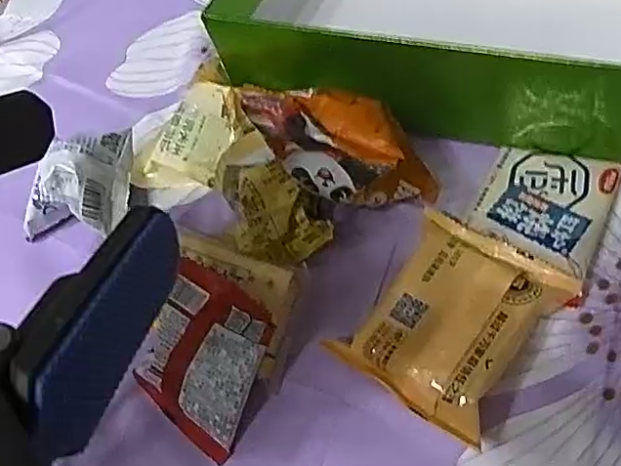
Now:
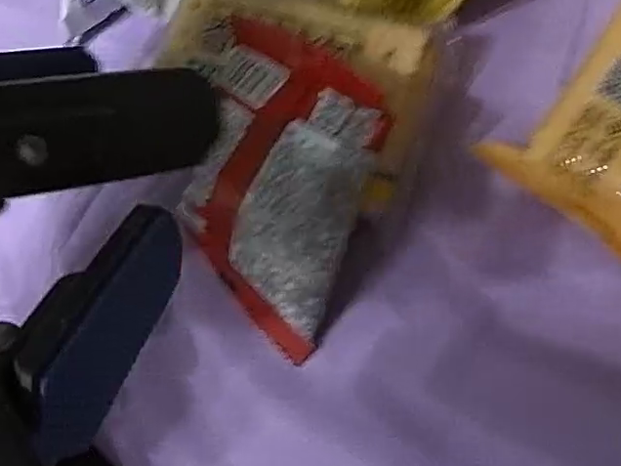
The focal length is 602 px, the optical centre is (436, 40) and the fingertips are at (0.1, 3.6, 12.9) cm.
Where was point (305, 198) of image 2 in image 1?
[225, 368]
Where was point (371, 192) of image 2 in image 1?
[262, 365]
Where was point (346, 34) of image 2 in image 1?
[242, 270]
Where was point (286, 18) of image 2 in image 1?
[202, 254]
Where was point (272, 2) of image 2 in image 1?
[192, 241]
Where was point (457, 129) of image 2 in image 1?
[310, 331]
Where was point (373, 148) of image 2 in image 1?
[263, 342]
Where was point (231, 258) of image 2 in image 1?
[179, 401]
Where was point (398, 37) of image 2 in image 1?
[275, 273]
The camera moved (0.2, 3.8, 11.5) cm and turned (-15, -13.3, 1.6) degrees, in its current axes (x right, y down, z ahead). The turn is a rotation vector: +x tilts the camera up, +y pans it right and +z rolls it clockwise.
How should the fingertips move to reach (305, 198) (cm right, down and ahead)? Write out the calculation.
Same point in image 1: (225, 368)
Lens distortion: too large to triangulate
Estimated depth ≈ 13.9 cm
Right of the camera ≈ -3.2 cm
Down from the camera ≈ 3.8 cm
Offset = (right, down, depth) - fingertips = (-3.2, 3.8, 13.9) - (0.1, 3.6, 12.9) = (-3.3, 0.2, 1.0) cm
Is that point where the fingertips would close? maybe
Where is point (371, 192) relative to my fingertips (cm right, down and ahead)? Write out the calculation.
Same point in image 1: (262, 365)
Lens distortion: too large to triangulate
Estimated depth ≈ 15.3 cm
Right of the camera = (x - centre x) * depth / focal length = (371 - 436) * 15.3 / 602 = -1.7 cm
Down from the camera = (y - centre y) * depth / focal length = (192 - 40) * 15.3 / 602 = 3.9 cm
Offset = (right, down, depth) - fingertips = (-1.7, 3.9, 15.3) - (0.1, 3.6, 12.9) = (-1.8, 0.3, 2.4) cm
Is that point where the fingertips would close? no
